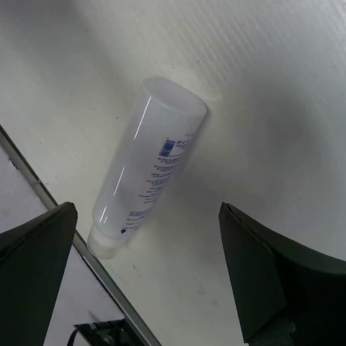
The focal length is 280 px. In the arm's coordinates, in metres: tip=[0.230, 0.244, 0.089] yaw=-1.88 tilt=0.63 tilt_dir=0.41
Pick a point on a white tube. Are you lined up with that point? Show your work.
White tube: at (148, 162)
Spot straight below the gripper: (196, 161)
Gap right in the picture ≈ -0.022 m
Gap up in the picture ≈ 0.007 m
Picture right, in the arm's axes = (cos(yaw), sin(yaw)) = (cos(-1.88), sin(-1.88)) = (-0.304, -0.953)
Picture up, in the arm's axes = (-sin(yaw), cos(yaw)) = (0.953, -0.304)
Move = gap right × picture right + gap up × picture up = -0.022 × (-0.304, -0.953) + 0.007 × (0.953, -0.304) = (0.013, 0.019) m
Goal = tip + move = (0.230, 0.244) + (0.013, 0.019) = (0.243, 0.263) m
Length of the move = √(0.013² + 0.019²) = 0.023 m
Lined up (within 0.02 m)? 0.023 ≥ 0.02, so no
